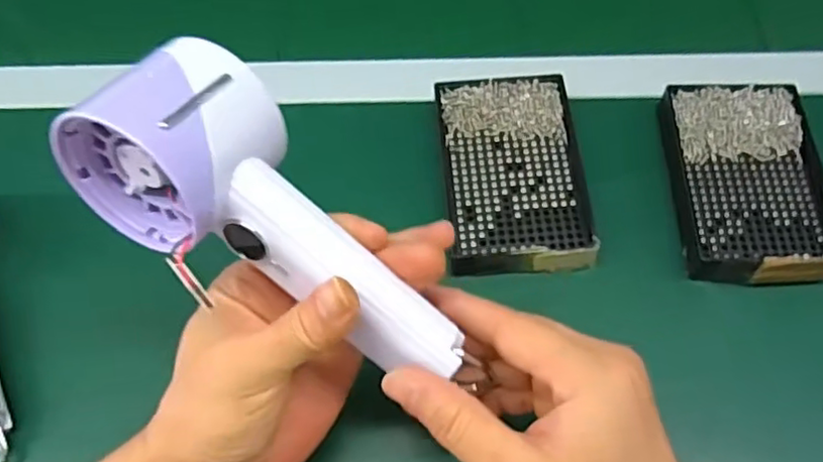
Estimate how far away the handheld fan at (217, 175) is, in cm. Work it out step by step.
Opposite edges: (172, 38), (445, 379)
Actual size ≈ 17.6 cm
Size in the image = √((445 − 172)² + (379 − 38)²) = 437 px
Focal length ≈ 650 px
Depth = focal length × actual size / size in the image = 650 × 17.6 / 437 = 26.2 cm
